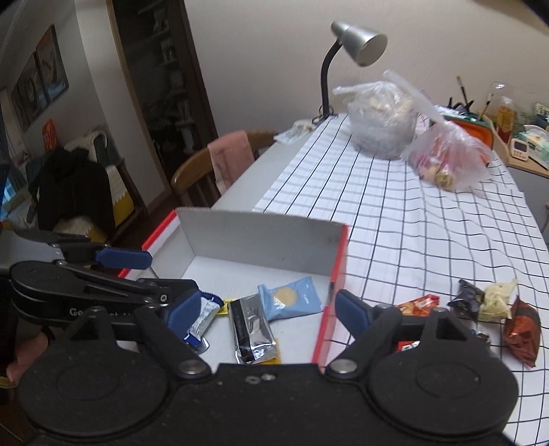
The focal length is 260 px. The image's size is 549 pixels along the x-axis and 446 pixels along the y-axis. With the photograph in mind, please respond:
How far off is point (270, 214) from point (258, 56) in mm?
945

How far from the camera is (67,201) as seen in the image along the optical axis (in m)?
1.239

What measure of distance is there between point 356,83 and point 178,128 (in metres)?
2.817

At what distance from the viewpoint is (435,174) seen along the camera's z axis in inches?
19.61

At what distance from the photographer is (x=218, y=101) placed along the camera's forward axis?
1.157m

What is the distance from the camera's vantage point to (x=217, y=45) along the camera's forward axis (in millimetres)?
941

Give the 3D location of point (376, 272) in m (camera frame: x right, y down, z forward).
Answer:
(0.167, 0.061, 0.373)

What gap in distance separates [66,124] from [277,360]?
8.950 ft

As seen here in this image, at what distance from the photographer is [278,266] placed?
0.409 m

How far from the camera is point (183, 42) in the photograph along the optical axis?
6.582 ft

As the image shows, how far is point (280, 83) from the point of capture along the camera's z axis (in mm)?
978

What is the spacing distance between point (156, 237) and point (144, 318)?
323 mm

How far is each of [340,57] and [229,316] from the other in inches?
39.01

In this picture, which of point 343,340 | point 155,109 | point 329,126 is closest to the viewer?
point 343,340

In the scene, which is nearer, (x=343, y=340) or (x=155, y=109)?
(x=343, y=340)

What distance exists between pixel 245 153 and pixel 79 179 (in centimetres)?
124.8

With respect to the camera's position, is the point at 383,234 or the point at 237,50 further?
the point at 237,50

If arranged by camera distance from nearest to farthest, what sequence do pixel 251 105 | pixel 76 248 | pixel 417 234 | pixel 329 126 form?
1. pixel 76 248
2. pixel 417 234
3. pixel 329 126
4. pixel 251 105

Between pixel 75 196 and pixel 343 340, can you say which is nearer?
pixel 343 340

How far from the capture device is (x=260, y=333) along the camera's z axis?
284mm

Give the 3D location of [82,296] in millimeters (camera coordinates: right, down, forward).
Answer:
(-90, 31, 96)

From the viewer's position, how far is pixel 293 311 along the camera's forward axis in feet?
1.104

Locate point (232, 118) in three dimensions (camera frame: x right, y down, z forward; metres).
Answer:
(-0.185, -0.583, 1.193)
